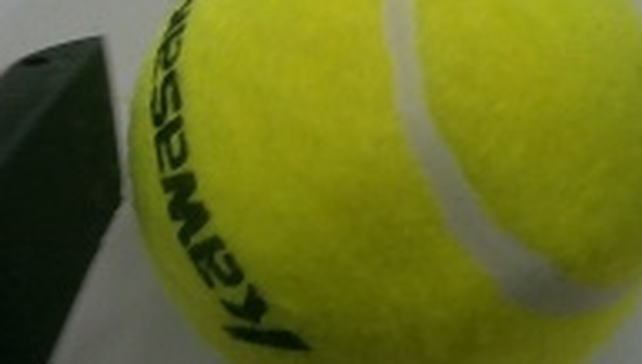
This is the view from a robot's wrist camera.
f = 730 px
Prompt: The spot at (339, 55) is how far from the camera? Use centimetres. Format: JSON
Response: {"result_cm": 6.1}

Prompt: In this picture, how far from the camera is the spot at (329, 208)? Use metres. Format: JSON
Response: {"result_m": 0.060}

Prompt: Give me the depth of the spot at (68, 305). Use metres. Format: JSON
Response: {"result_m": 0.087}

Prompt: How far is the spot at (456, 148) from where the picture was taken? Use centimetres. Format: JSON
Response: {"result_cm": 5.9}

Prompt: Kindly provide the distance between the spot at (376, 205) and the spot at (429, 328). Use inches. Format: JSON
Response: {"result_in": 0.5}

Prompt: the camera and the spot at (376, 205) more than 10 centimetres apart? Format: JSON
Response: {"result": false}

